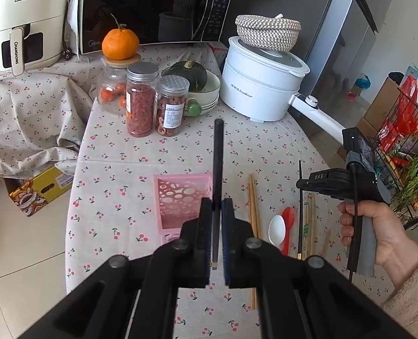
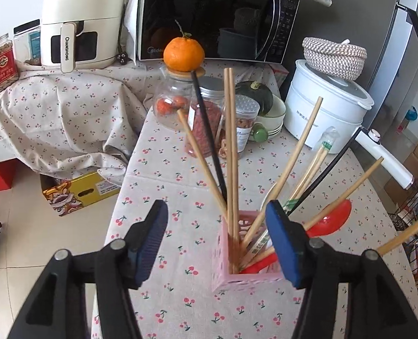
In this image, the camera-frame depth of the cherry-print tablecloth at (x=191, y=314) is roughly 0.207 meters.
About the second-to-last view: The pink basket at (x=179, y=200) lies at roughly 0.284 meters from the camera.
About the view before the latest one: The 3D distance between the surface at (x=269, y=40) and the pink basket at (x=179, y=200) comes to 0.411 meters.
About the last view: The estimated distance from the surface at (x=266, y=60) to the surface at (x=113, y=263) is 0.646 meters.
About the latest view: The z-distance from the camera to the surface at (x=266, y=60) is 0.545 meters.
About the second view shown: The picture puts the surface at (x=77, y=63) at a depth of 0.374 meters.
